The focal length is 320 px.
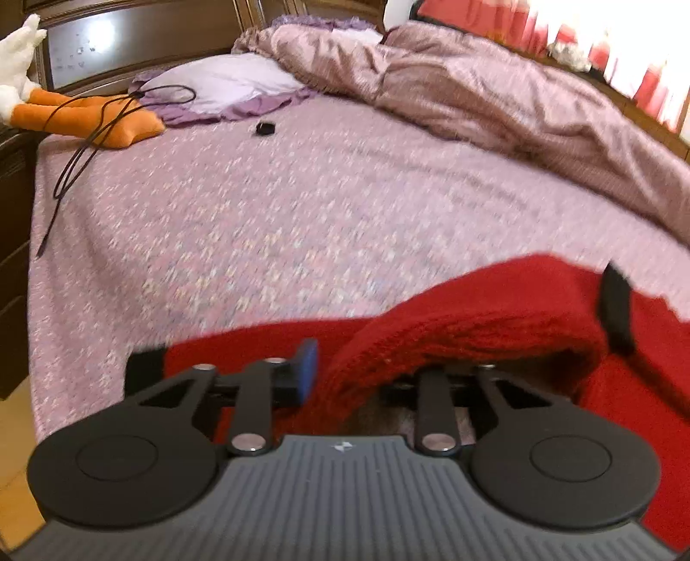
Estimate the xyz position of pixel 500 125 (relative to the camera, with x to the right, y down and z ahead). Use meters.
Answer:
(0.295, -0.277, 0.516)

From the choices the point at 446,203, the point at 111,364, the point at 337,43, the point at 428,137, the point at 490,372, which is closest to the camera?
the point at 490,372

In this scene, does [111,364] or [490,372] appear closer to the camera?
[490,372]

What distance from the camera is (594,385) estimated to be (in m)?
0.160

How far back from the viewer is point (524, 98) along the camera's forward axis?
50.5cm

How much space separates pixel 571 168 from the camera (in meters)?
0.491

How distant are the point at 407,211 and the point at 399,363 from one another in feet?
0.803

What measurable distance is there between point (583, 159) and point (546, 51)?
2218 mm

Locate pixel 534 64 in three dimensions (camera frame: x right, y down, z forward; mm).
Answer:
(696, -761, 846)

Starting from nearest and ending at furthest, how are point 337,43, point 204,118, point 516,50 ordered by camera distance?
point 204,118, point 337,43, point 516,50

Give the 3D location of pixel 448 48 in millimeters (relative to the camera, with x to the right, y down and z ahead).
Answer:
(306, -658, 753)

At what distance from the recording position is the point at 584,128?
0.427 metres

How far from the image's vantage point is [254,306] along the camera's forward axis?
0.677ft

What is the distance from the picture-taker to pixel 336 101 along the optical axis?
0.662 metres

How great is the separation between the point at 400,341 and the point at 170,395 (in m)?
0.072

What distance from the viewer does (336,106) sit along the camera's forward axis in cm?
62.5

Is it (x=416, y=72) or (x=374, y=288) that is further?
(x=416, y=72)

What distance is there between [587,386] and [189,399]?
0.222 meters

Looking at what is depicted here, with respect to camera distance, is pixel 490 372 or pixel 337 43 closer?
pixel 490 372

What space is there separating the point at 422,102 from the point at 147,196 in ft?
1.668

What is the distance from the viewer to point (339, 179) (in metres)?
0.356

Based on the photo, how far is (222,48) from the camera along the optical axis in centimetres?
78.2

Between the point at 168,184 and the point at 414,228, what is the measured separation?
269 mm
